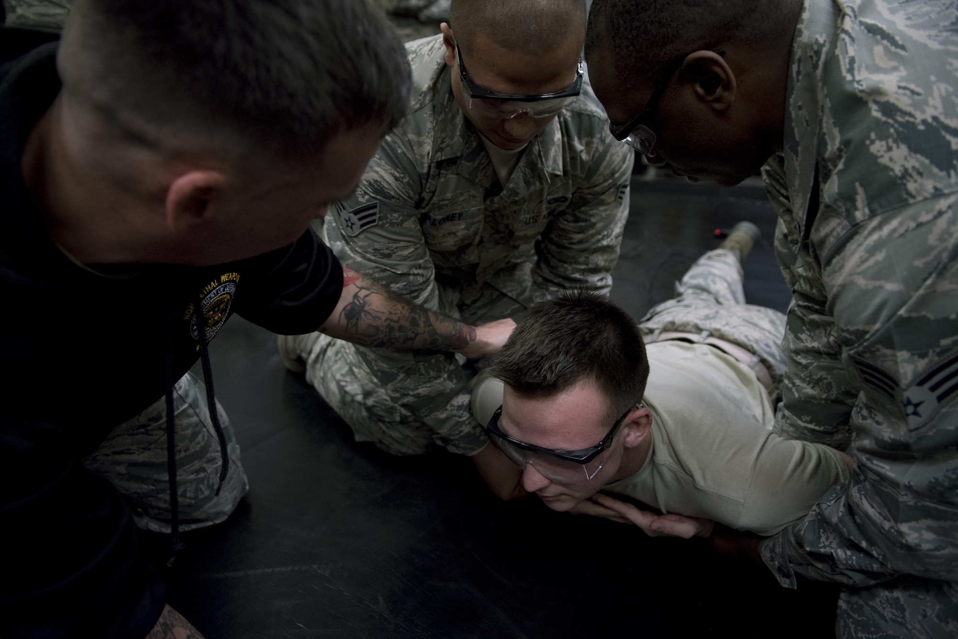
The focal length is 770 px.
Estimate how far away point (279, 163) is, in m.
0.562
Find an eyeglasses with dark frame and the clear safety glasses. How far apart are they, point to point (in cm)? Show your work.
Eyeglasses with dark frame: pixel (556, 452), depth ≈ 88.9 cm
Clear safety glasses: pixel (551, 456), depth ≈ 90.9 cm
Gap across the image ≈ 0.9 cm
Depth gap = 90.9 − 88.9 = 2.0 cm
Total distance = √(gap across the image² + depth gap²) = √(0.9² + 2.0²) = 2.2 cm
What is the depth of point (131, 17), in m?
0.519
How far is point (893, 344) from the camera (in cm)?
64.3
